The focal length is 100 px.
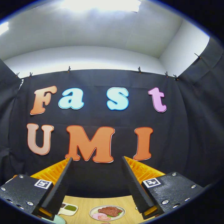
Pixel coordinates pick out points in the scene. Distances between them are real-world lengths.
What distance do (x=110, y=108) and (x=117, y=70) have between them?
447 mm

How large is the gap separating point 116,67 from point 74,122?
86.4 cm

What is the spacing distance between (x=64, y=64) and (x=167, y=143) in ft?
4.761

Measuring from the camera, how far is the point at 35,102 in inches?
28.20

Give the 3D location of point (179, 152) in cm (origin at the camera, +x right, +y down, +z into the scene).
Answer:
(65.0, 41.4, 71.4)

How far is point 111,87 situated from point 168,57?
53.25 inches

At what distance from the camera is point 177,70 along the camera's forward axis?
114.1 centimetres

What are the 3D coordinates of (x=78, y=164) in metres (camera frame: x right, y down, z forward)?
(-0.228, 0.432, 0.611)

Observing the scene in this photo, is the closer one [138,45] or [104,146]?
[104,146]

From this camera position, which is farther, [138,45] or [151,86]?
[138,45]

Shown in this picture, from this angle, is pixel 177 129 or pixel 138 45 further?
pixel 138 45

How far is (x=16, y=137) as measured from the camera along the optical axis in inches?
23.46

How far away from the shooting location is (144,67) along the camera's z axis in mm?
1228

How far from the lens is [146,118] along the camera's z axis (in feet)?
2.518

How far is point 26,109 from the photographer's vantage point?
2.288ft

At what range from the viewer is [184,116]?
0.799m

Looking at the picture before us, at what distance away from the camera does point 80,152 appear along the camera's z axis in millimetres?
640
